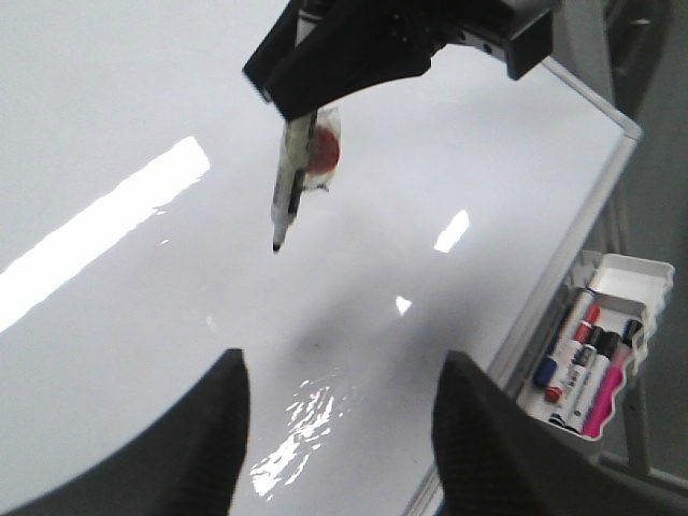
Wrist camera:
Query: The whiteboard located at [129, 97] — how far ahead of the fingertips along the approach axis, in centimeters? Digits only.
Result: 31.9
Query: alignment move for the marker located at [287, 182], in centimeters? Digits only. Use signs: + is right and down.
Result: (-2.6, -0.5)
Query: From the wrist camera, does the whiteboard located at [129, 97] show up left or right of the gripper?
Result: left
Query: Tell me the along-axis distance from the gripper's tips to the marker located at [287, 182]. I need it in centimeters. Digits only.
Result: 15.7
